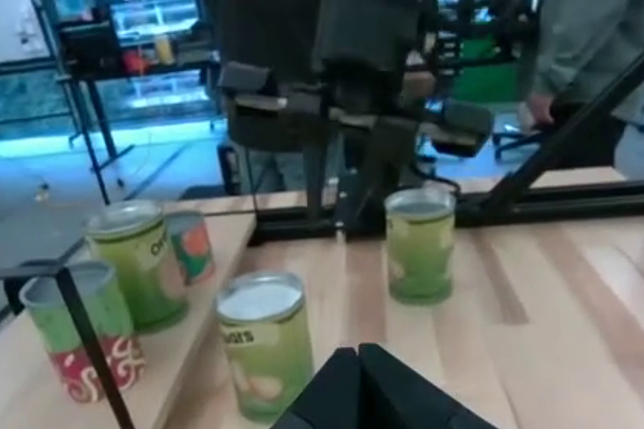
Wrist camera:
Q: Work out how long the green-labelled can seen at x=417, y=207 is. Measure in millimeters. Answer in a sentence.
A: The real-world length of the green-labelled can seen at x=417, y=207 comes to approximately 114 millimeters.
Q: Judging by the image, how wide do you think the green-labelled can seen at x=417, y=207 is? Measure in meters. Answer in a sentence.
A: The estimated width of the green-labelled can seen at x=417, y=207 is 0.064 meters.
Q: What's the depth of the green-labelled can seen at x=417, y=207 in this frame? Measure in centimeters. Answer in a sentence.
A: From where the picture was taken, the green-labelled can seen at x=417, y=207 is about 47.8 centimeters away.
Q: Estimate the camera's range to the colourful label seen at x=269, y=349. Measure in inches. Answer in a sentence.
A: From the lens, the colourful label seen at x=269, y=349 is about 13.7 inches away.
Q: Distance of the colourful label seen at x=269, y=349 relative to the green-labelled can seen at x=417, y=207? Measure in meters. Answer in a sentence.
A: The vector from the green-labelled can seen at x=417, y=207 to the colourful label seen at x=269, y=349 has a length of 0.219 meters.
